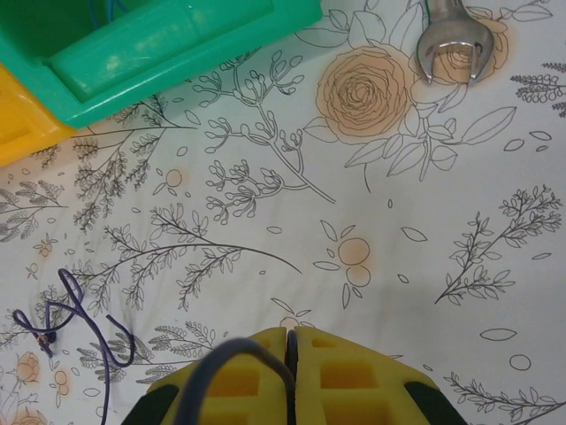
Kindly provide the distance between the wrench seen at (455, 41) and the surface at (510, 233). 0.073 m.
How much is the distance from the surface at (545, 133) to the surface at (543, 264)? 0.046 m.
Along the viewing direction, how far away is the surface at (545, 133)? 0.121 m.
Depth to the wrench seen at (455, 41), please. 0.125 m.
